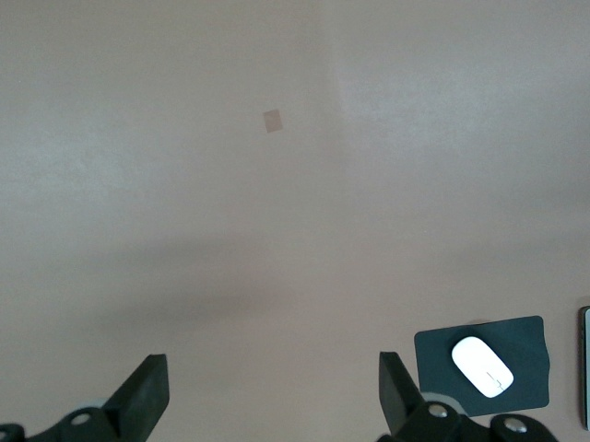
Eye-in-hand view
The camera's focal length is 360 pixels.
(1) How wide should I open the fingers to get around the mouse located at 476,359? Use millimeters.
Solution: 59 mm
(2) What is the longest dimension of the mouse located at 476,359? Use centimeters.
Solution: 10.7 cm
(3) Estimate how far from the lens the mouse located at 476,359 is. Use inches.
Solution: 21.8 in
